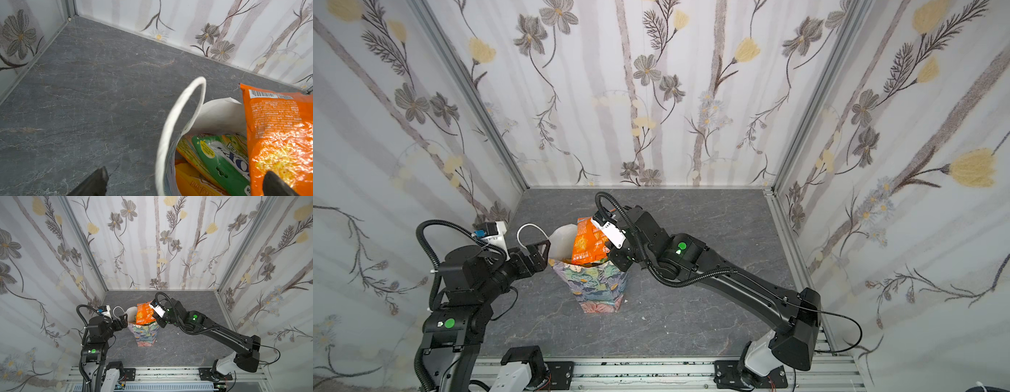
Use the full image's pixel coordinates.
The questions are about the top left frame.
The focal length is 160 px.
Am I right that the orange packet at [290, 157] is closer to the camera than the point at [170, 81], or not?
Yes.
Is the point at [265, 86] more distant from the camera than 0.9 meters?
No.
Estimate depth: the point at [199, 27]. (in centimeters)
Roughly 58.5 centimeters from the viewpoint.
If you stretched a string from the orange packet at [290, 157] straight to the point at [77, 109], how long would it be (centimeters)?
Around 42.1 centimeters.
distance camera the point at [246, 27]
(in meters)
It's about 0.557 meters away.
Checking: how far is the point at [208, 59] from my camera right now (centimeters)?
That's 63.9 centimeters.
